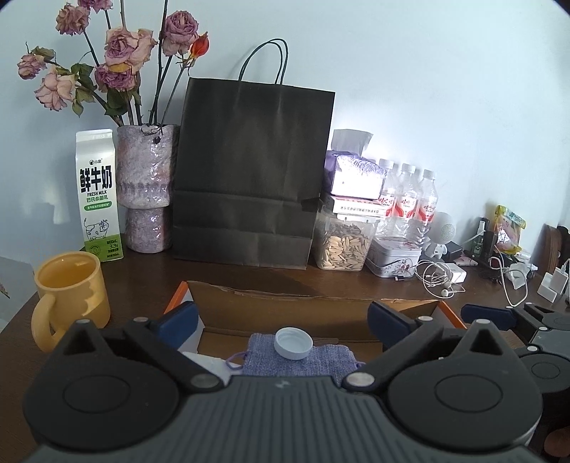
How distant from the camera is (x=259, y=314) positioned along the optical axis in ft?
0.978

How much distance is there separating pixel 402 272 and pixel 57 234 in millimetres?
864

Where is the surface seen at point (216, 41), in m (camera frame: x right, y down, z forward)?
(-0.137, -0.401, 0.424)

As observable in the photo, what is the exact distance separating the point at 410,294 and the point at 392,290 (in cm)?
3.9

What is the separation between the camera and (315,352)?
19.4cm

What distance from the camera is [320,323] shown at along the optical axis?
306 mm

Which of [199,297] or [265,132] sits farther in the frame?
[265,132]

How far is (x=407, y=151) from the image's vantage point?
55.4 centimetres

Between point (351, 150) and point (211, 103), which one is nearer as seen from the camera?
point (211, 103)

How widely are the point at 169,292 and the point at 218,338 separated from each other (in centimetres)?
12.6

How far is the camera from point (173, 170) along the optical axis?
0.438 m

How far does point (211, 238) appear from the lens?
0.467m

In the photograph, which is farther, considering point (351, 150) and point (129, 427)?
point (351, 150)

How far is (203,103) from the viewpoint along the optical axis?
15.35 inches

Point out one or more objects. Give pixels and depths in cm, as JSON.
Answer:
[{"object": "seed jar", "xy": [342, 246], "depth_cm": 49.3}, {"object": "yellow mug", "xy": [70, 292], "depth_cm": 21.4}, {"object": "black paper bag", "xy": [253, 175], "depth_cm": 44.1}, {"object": "white bottle cap", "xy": [294, 343], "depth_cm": 19.6}, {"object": "purple knitted pouch", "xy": [296, 365], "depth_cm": 18.1}, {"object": "milk carton", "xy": [98, 196], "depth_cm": 36.3}]

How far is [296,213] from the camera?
46.6 centimetres

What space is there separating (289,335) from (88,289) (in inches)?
8.94

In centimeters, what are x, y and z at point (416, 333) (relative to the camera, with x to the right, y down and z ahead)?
(4.7, 3.4, 8.1)
